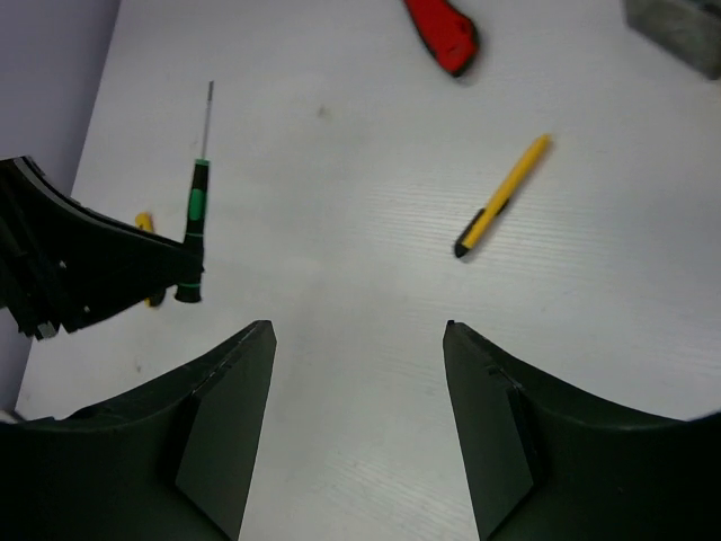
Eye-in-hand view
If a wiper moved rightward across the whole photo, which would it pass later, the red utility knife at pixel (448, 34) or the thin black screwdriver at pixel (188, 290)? The red utility knife
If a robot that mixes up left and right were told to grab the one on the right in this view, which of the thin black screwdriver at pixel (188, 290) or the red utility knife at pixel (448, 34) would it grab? The thin black screwdriver
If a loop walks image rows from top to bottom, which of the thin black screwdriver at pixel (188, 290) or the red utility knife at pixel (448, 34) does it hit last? The thin black screwdriver
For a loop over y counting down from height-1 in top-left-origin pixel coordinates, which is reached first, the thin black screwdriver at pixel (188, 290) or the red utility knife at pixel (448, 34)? The thin black screwdriver
